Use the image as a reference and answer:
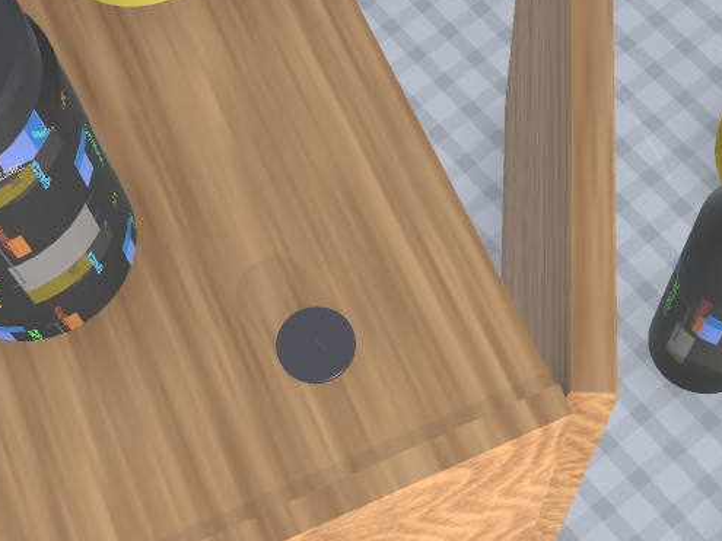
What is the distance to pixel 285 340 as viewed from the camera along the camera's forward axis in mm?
375

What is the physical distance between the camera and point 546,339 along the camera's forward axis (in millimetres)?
460

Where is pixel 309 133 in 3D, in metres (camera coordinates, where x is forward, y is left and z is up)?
(0.403, 0.016, 0.042)

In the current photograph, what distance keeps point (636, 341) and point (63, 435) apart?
2.048 feet

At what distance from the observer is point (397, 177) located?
0.396 meters

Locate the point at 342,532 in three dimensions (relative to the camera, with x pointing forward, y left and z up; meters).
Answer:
(0.376, 0.005, -0.076)

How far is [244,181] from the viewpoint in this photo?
39.8cm

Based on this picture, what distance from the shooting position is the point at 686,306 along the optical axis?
2.663 feet

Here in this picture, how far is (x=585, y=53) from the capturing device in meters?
0.409

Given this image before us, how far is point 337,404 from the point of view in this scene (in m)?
0.369

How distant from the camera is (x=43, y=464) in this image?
0.367 metres

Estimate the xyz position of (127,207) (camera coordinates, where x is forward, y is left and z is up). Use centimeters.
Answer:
(37.8, 6.8, 1.8)

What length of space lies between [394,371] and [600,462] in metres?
0.556

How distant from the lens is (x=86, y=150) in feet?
1.086
